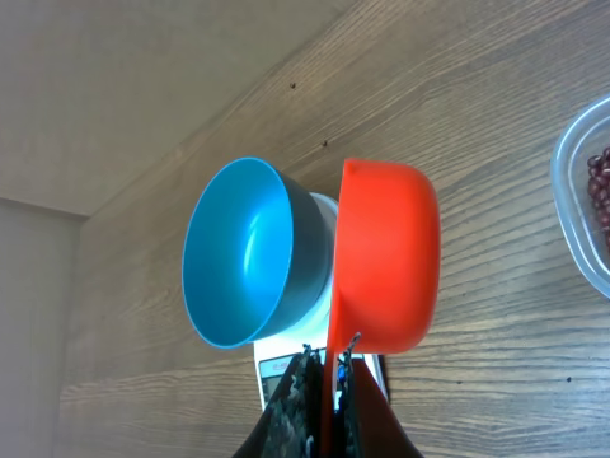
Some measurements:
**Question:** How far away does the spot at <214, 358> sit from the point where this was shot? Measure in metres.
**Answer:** 0.536 m.

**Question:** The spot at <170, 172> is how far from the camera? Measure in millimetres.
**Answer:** 731 mm.

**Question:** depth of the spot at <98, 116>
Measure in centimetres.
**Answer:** 63.9 cm.

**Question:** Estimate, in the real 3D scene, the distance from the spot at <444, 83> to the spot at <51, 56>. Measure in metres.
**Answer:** 0.467 m.

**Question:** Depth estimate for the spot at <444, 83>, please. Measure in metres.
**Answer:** 0.359 m.

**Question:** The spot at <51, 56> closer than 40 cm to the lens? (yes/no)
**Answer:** No.

